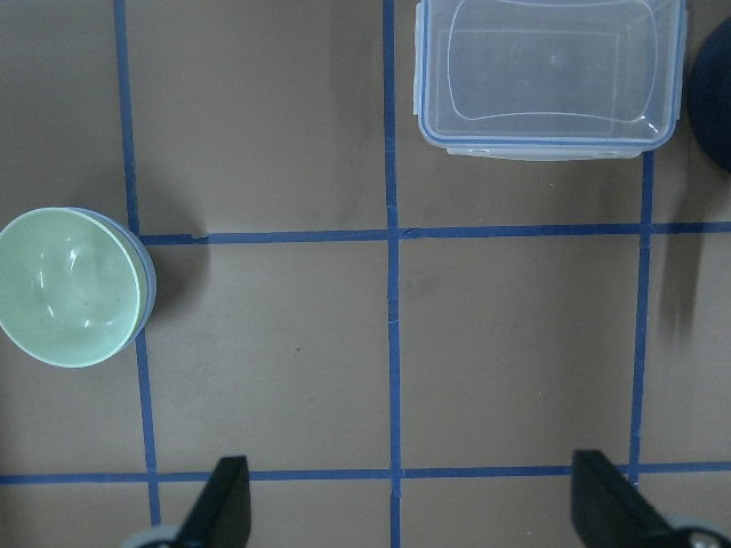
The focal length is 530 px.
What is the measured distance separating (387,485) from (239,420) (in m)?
0.162

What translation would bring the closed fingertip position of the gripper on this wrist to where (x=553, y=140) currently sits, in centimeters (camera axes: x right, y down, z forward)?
(12.9, -16.0, 24.8)

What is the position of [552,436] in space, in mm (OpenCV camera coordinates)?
(178, 165, 523)

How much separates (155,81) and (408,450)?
1.396 feet

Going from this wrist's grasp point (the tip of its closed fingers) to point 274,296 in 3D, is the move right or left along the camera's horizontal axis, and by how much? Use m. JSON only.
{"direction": "left", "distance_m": 0.105}

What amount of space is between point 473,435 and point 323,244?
9.41 inches

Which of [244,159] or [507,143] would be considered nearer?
[507,143]

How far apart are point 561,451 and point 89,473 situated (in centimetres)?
47.5

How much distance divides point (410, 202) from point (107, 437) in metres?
0.381

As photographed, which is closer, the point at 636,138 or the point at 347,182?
the point at 636,138

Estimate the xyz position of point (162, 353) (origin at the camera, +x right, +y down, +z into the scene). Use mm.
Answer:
(-205, 81, 517)

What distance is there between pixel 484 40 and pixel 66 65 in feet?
1.228

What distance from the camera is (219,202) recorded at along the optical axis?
0.497m

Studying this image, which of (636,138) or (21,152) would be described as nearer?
(636,138)

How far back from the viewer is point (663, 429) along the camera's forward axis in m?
0.522

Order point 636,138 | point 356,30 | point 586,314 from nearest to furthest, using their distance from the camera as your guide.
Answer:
point 636,138
point 356,30
point 586,314

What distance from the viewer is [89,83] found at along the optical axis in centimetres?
48.3

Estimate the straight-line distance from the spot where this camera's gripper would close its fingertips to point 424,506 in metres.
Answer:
0.417

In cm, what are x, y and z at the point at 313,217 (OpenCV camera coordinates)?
(-5.6, -5.0, 49.7)

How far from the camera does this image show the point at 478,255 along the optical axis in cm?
49.9

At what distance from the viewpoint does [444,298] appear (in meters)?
0.505

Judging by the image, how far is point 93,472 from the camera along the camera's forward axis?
1.746 feet

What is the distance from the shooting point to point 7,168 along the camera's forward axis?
49.5 centimetres

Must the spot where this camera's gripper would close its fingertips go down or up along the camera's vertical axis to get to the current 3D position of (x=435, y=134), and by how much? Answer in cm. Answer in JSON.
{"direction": "up", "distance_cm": 16.6}

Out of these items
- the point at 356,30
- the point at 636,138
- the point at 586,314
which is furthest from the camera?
the point at 586,314

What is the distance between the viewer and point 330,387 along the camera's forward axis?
1.700ft

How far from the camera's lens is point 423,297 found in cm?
50.5
